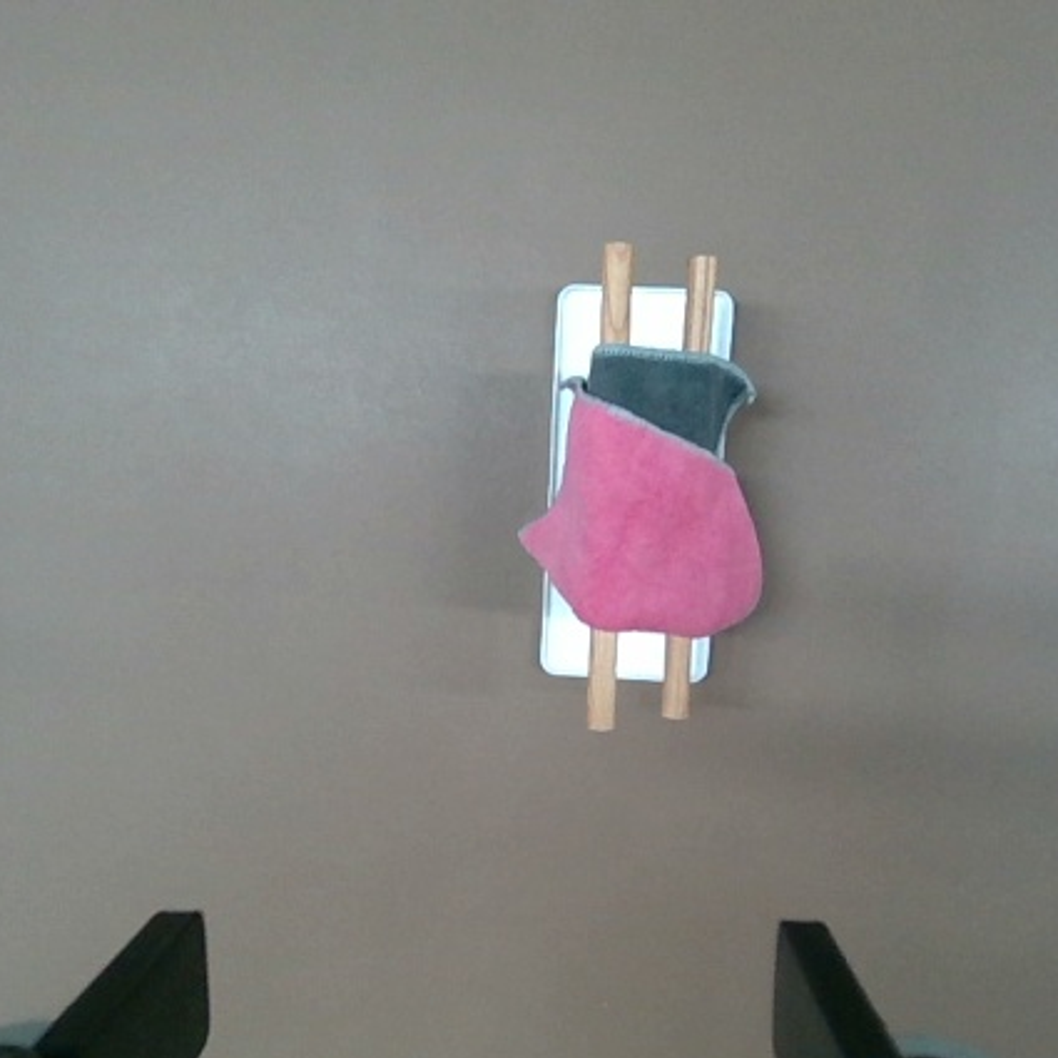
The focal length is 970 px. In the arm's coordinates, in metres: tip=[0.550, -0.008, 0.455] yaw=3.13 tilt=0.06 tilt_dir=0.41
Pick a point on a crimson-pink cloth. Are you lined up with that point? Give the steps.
Crimson-pink cloth: pixel (643, 541)
Where the gripper would land: (581, 625)
Error right in the image: about 0.035 m
Error up in the image: about 0.057 m
Image right, in the arm's axes = (cos(yaw), sin(yaw)) = (cos(3.13), sin(3.13)) = (-1.000, 0.012)
Image up, in the arm's axes = (-sin(yaw), cos(yaw)) = (-0.012, -1.000)
Move = error right * image right + error up * image up = 0.035 * (-1.000, 0.012) + 0.057 * (-0.012, -1.000) = (-0.036, -0.057) m
Goal = tip + move = (0.550, -0.008) + (-0.036, -0.057) = (0.514, -0.065) m
Length of the move = sqrt((-0.036)^2 + (-0.057)^2) = 0.067 m
Lined up (within 0.02 m)? 0.067 >= 0.02, so no
